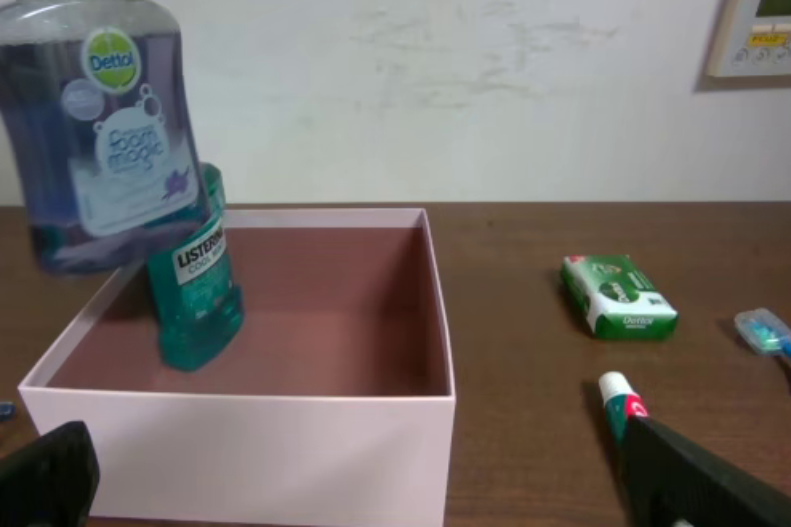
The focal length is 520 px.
Prompt: From the camera's perspective, should a hand pushing the teal mouthwash bottle seen at (197, 293) sideways toward the gripper start on its right or left side?
Response: left

Prompt: In an image editor, if I drag the teal mouthwash bottle seen at (197, 293) horizontally until it overlaps the gripper, which direction, right or left, do I drag?
Response: right

